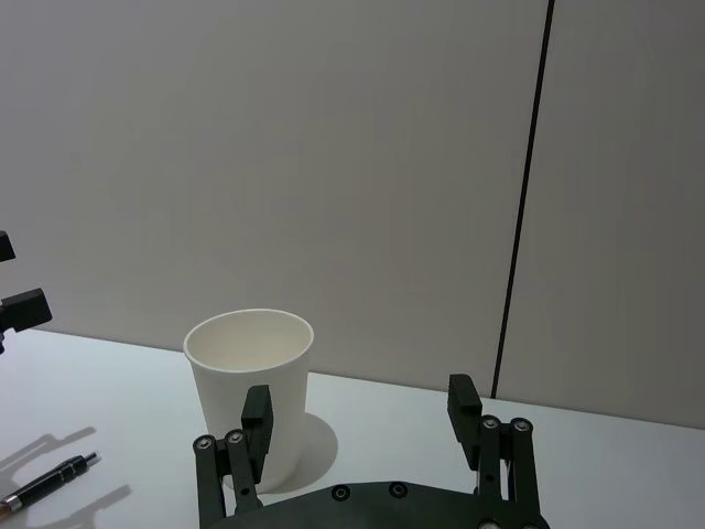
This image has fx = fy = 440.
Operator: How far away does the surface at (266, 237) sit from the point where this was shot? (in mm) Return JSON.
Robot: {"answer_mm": 416}
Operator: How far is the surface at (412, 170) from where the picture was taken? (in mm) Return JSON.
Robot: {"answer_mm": 358}
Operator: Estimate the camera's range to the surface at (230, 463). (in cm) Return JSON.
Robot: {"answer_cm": 12.7}
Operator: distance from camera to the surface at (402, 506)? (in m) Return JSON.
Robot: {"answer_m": 0.094}
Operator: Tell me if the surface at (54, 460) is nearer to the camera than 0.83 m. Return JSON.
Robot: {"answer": true}
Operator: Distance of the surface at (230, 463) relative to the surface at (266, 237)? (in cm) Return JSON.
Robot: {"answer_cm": 30.4}
